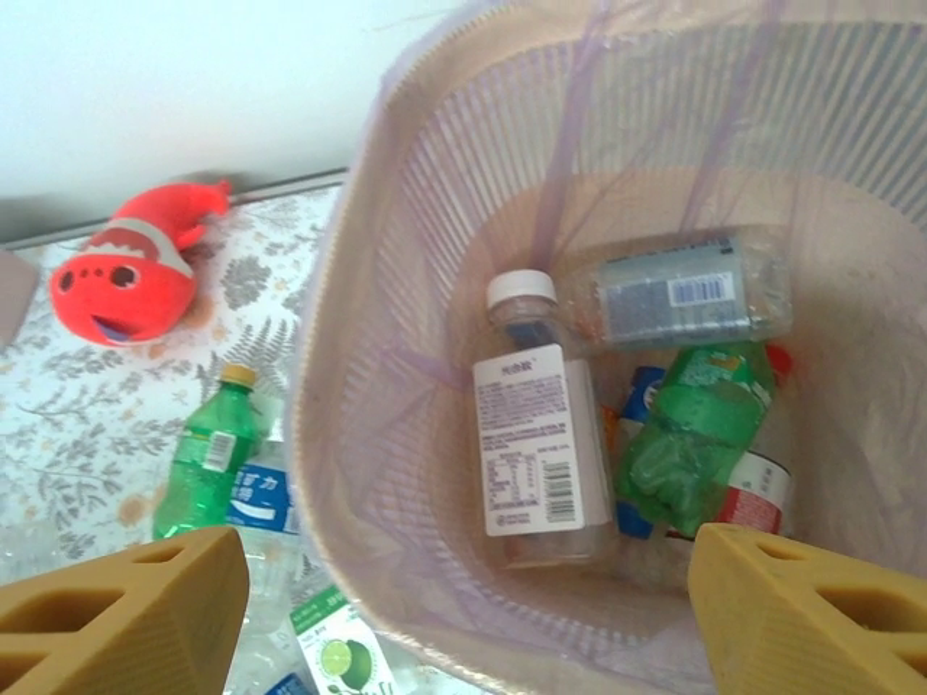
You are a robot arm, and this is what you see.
**Question:** If the red plush toy is towed to the left on screen, is it being pulled toward the green bottle @ (713, 401)?
**Answer:** no

**Question:** If we keep only the pixel columns to the right of the green bottle @ (713, 401)'s center, is the red plush toy's center kept?
**Answer:** no

**Question:** If a level laser beam moves downward across the image from its top, which of the red plush toy or the blue cap @ (639, 532) does it cross first?
**Answer:** the red plush toy

